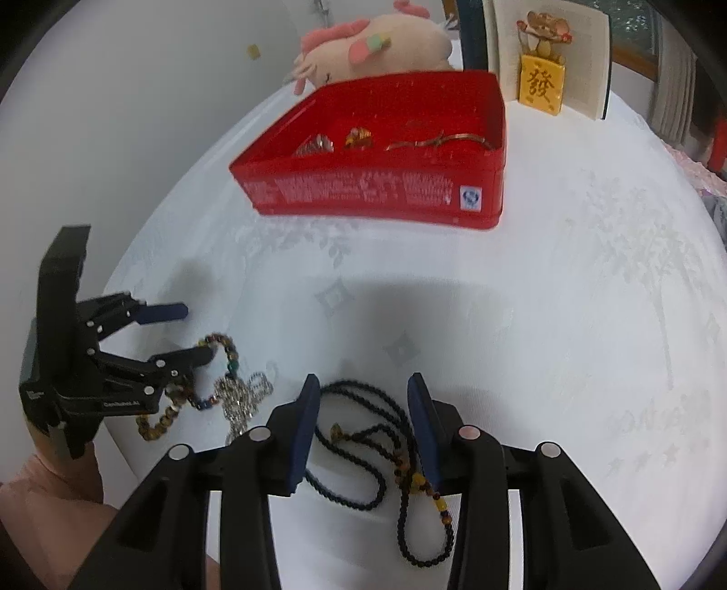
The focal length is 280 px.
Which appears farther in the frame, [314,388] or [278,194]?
[278,194]

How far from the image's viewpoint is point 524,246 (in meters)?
0.176

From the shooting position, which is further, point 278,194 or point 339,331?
point 278,194

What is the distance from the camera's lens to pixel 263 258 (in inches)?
9.62

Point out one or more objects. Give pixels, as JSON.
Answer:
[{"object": "limp black bead necklace", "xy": [363, 435]}]

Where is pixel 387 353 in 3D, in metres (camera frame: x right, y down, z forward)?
(0.015, 0.027, 0.169)

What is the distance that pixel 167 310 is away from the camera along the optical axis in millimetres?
220

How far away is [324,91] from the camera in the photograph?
31.4 centimetres

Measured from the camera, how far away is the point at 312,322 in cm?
19.5

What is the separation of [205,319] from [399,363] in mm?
183

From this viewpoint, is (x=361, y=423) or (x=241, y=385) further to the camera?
(x=241, y=385)

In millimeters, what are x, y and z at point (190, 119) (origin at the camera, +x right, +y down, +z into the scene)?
(-720, -796, 795)

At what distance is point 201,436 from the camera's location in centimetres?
17.4

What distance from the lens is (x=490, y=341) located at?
153 millimetres

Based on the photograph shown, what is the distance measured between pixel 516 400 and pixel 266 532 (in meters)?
0.138

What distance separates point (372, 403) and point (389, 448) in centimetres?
2.8

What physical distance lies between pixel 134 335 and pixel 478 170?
0.397m

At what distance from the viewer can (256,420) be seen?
0.555 feet
